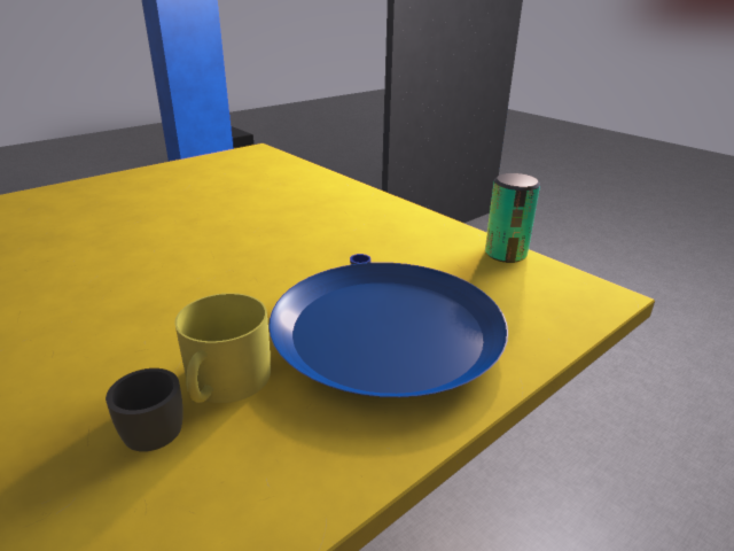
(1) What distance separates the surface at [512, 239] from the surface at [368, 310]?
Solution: around 25.9 cm
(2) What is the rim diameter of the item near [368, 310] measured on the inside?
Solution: around 27.7 cm
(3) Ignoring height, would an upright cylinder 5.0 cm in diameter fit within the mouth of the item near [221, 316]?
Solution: yes
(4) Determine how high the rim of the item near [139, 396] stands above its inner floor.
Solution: around 4.6 cm
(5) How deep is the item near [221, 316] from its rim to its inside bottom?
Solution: around 6.9 cm
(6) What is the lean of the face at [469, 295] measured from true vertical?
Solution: around 54 degrees
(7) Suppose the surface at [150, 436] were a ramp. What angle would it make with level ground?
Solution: around 83 degrees
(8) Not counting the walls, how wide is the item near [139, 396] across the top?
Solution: around 5.3 cm
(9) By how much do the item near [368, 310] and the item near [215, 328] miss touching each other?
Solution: around 0.6 cm
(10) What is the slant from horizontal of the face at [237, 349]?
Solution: around 90 degrees
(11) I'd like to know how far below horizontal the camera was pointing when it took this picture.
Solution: around 29 degrees
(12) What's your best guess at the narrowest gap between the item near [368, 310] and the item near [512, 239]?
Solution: around 12.0 cm
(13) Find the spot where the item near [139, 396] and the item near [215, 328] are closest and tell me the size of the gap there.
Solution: around 0.6 cm
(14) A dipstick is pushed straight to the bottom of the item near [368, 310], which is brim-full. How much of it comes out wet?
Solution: around 1.9 cm
